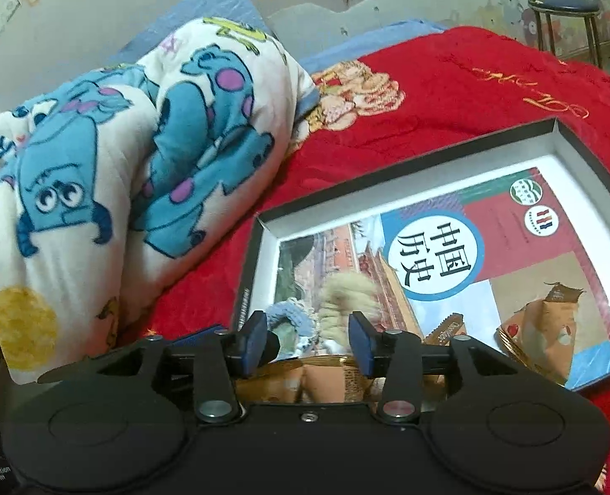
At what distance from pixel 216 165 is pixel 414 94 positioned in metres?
0.29

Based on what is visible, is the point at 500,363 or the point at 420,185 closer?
the point at 500,363

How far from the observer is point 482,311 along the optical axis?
0.18 meters

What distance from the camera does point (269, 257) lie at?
12.25 inches

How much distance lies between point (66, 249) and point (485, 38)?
742 millimetres

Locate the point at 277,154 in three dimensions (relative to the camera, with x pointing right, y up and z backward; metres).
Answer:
(-0.035, 0.118, -0.384)

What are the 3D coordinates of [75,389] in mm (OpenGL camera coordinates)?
(-53, -33, -52)

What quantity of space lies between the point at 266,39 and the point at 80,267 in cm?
41.6

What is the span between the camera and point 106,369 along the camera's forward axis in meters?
0.07

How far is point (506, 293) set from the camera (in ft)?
0.59

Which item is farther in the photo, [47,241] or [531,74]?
[531,74]

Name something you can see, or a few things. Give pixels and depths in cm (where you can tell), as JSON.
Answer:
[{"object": "rolled cartoon blanket", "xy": [122, 154], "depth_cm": 29.5}, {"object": "cream crocheted ring", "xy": [344, 301]}, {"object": "black shallow box", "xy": [594, 163]}, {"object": "colourful book", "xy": [456, 250], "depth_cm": 22.0}, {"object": "blue crocheted ring", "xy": [287, 315]}]

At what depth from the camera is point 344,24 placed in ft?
2.89

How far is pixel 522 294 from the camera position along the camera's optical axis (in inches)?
6.79

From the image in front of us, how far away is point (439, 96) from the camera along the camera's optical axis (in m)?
0.36

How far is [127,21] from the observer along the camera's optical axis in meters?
0.74

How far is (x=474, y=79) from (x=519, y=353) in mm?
384

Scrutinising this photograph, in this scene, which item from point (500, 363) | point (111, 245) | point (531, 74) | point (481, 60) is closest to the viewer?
point (500, 363)
